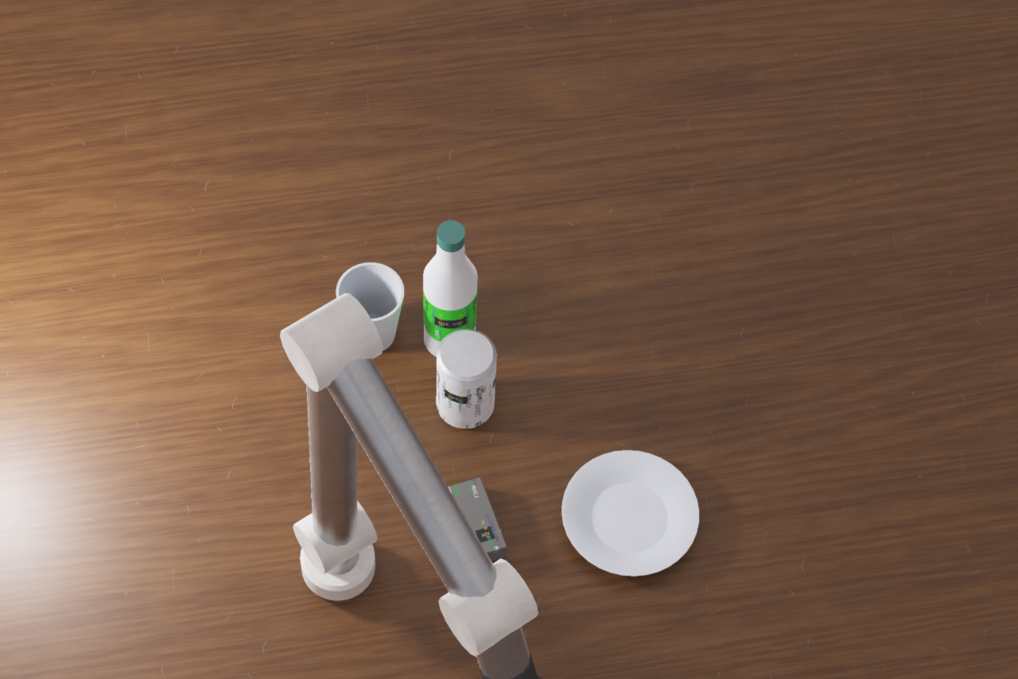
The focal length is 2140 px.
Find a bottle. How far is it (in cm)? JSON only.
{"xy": [448, 287], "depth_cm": 233.8}
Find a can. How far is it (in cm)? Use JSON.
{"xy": [466, 378], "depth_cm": 232.3}
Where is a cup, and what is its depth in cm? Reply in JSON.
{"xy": [375, 296], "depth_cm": 246.5}
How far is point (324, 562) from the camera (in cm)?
222.6
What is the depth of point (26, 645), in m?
2.285
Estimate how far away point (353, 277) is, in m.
2.427
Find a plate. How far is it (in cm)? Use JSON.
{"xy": [630, 513], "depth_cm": 237.8}
